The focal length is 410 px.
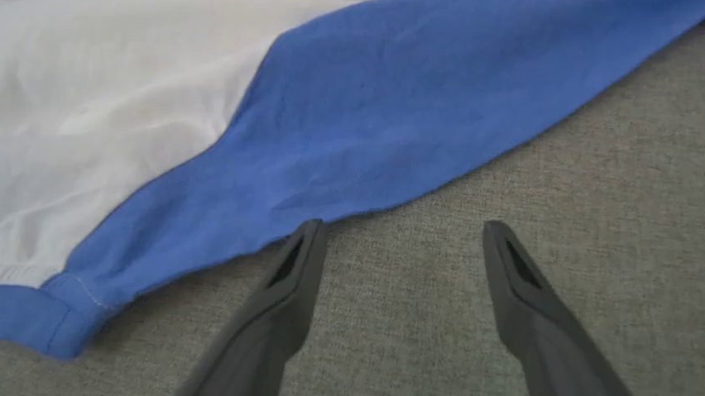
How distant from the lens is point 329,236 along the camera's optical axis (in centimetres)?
15.0

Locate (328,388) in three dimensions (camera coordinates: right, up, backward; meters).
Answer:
(-0.007, -0.059, -0.131)

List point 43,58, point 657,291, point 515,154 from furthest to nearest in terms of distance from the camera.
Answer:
point 43,58, point 515,154, point 657,291

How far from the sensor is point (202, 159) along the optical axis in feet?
0.538

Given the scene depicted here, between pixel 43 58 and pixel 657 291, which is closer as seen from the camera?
pixel 657 291

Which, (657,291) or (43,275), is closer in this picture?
(657,291)

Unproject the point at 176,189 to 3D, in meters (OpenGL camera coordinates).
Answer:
(-0.064, 0.003, -0.157)

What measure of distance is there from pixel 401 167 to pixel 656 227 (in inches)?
3.71

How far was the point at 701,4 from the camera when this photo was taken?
0.162 m

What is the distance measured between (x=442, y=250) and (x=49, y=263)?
0.140 m

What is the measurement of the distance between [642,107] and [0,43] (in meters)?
0.274

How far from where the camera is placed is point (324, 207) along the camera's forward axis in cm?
14.8

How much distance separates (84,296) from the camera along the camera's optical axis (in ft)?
0.470

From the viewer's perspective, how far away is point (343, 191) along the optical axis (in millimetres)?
150

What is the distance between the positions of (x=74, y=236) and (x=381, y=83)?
12.5 cm

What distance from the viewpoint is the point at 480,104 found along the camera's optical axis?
16.1cm

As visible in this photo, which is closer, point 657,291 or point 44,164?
point 657,291

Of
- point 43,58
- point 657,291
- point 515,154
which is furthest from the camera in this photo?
point 43,58

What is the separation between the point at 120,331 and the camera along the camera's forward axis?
0.490 ft

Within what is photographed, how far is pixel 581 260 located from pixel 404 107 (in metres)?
0.087

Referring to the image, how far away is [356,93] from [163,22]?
85mm

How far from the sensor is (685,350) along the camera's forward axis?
0.386 ft

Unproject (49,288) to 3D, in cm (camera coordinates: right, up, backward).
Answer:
(-10.3, -3.1, -15.1)
